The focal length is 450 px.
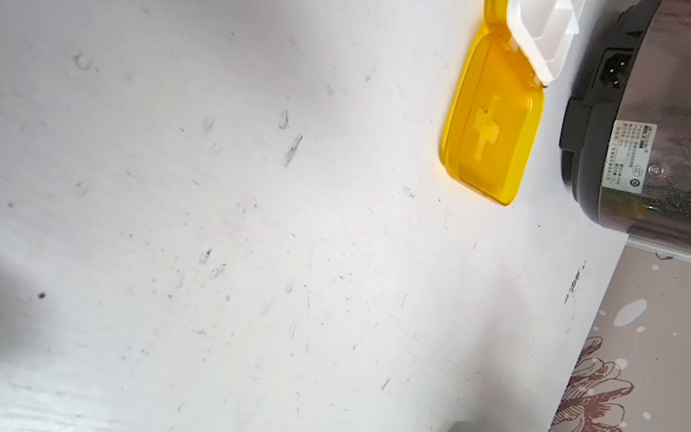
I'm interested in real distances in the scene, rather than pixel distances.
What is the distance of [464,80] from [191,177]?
0.156m

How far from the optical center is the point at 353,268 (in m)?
0.202

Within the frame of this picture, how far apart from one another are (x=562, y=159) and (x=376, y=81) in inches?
11.22

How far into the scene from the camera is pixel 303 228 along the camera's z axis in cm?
17.0

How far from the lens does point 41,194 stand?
0.097 meters

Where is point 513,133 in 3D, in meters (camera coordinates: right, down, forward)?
(0.104, -0.048, 0.299)

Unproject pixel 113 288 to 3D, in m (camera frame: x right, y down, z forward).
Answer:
(-0.062, 0.018, 0.116)

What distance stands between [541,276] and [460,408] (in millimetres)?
157

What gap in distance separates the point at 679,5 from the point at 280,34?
339 mm

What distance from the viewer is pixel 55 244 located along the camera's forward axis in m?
0.102

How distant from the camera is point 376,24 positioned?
17.2 centimetres

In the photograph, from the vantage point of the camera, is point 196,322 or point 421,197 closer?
point 196,322

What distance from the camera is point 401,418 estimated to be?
290mm

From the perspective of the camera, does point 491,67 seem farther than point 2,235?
Yes

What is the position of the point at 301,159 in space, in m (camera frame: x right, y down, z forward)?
(-0.016, -0.018, 0.159)

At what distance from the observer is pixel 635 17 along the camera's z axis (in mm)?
361

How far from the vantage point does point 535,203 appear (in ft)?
1.264

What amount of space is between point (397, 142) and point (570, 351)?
2.194 feet

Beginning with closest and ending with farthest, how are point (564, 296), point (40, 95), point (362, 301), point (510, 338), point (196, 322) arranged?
point (40, 95), point (196, 322), point (362, 301), point (510, 338), point (564, 296)

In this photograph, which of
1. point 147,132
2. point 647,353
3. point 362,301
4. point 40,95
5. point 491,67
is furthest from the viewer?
point 647,353

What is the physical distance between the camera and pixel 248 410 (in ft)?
0.563

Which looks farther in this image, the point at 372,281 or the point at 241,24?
the point at 372,281

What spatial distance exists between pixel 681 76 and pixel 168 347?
35.9 cm
